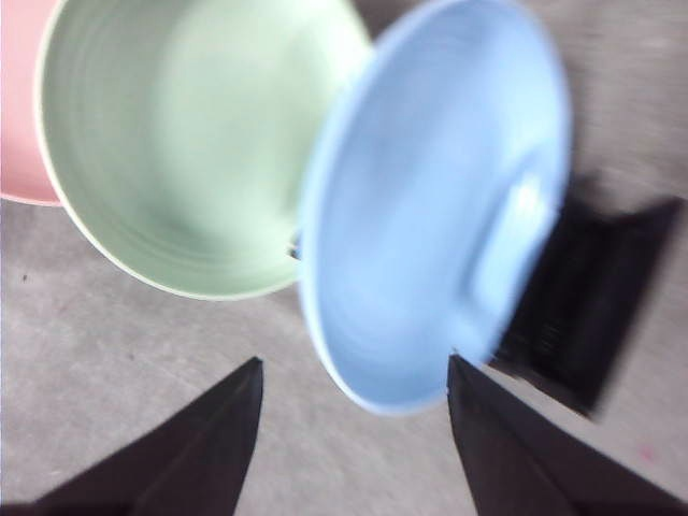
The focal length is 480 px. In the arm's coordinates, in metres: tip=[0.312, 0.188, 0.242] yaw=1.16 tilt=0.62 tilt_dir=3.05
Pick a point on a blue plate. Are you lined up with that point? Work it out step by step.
Blue plate: pixel (438, 180)
Going straight down, the gripper lands at: (407, 369)
Error right in the picture ≈ 0.018 m
Error up in the picture ≈ 0.096 m
Picture right, in the arm's axes = (cos(yaw), sin(yaw)) = (cos(1.16), sin(1.16)) = (0.399, 0.917)
Picture up, in the arm's axes = (-sin(yaw), cos(yaw)) = (-0.917, 0.399)
Move = error right · picture right + error up · picture up = 0.018 · (0.399, 0.917) + 0.096 · (-0.917, 0.399) = (-0.081, 0.055) m
Goal = tip + move = (0.312, 0.188) + (-0.081, 0.055) = (0.231, 0.243) m
Length of the move = √((-0.081)² + 0.055²) = 0.098 m
Lined up (within 0.02 m)? 0.098 ≥ 0.02, so no
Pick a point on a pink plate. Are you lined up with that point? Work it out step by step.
Pink plate: pixel (25, 182)
Going straight down, the gripper lands at: (407, 369)
Error right in the picture ≈ -0.226 m
Error up in the picture ≈ 0.106 m
Picture right, in the arm's axes = (cos(yaw), sin(yaw)) = (cos(1.16), sin(1.16)) = (0.399, 0.917)
Picture up, in the arm's axes = (-sin(yaw), cos(yaw)) = (-0.917, 0.399)
Move = error right · picture right + error up · picture up = -0.226 · (0.399, 0.917) + 0.106 · (-0.917, 0.399) = (-0.187, -0.165) m
Goal = tip + move = (0.312, 0.188) + (-0.187, -0.165) = (0.125, 0.023) m
Length of the move = √((-0.187)² + (-0.165)²) = 0.249 m
Lined up (within 0.02 m)? 0.249 ≥ 0.02, so no
